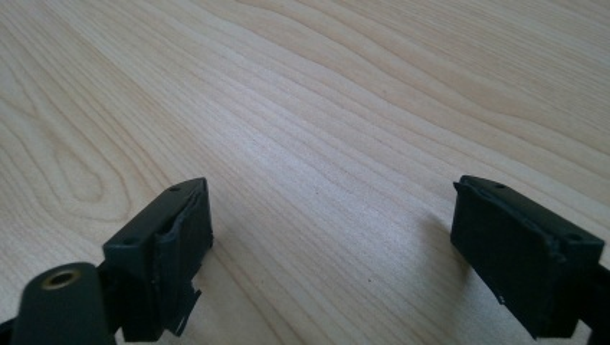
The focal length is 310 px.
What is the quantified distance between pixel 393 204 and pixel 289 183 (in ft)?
0.123

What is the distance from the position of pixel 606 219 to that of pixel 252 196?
12.4cm

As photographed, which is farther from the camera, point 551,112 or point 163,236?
point 551,112

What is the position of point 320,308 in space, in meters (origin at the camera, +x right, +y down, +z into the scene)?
(0.005, 0.041, 0.094)

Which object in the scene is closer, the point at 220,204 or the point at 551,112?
the point at 220,204

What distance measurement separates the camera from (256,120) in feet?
0.418

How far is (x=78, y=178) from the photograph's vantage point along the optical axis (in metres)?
0.114

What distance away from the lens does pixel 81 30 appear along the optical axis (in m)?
0.154

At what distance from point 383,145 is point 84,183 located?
112mm

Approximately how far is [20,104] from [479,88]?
0.197 meters

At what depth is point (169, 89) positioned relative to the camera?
135 millimetres

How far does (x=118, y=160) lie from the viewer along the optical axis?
0.387 feet

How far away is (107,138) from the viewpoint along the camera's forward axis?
12.3 centimetres

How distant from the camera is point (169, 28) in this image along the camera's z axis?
0.508ft

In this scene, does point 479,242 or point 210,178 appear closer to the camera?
point 479,242

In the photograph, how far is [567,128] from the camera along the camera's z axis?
12.7cm

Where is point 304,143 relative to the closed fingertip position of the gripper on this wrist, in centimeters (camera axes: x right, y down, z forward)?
(-0.9, -1.8, 1.0)

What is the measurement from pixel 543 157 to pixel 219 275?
12.7cm

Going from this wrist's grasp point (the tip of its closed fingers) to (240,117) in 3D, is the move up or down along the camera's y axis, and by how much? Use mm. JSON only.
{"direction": "up", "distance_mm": 29}

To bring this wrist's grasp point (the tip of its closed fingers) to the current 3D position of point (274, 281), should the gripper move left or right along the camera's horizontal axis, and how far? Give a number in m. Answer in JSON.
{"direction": "left", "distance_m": 0.018}

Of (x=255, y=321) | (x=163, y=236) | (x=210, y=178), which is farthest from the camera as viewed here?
(x=210, y=178)

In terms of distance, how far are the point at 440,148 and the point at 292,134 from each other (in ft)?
0.191

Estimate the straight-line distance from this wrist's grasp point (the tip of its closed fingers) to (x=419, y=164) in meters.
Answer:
0.036

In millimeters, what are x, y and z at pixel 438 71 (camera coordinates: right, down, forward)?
(61, -46, 141)

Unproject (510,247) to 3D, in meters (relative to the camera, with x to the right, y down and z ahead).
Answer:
(0.045, 0.017, 0.068)

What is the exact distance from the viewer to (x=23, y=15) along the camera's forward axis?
159 millimetres

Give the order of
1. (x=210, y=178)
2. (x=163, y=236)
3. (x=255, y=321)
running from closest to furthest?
(x=163, y=236) < (x=255, y=321) < (x=210, y=178)
